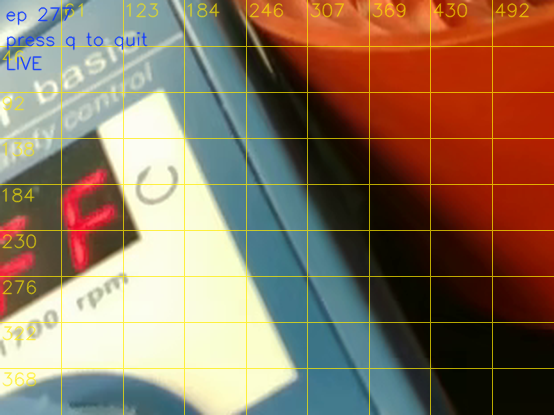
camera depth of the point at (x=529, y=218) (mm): 123
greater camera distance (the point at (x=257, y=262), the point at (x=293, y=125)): point at (x=293, y=125)
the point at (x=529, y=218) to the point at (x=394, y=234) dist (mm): 30
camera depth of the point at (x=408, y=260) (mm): 155
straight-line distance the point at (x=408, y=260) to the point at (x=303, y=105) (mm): 30
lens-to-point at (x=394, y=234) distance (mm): 150
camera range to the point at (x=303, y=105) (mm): 139
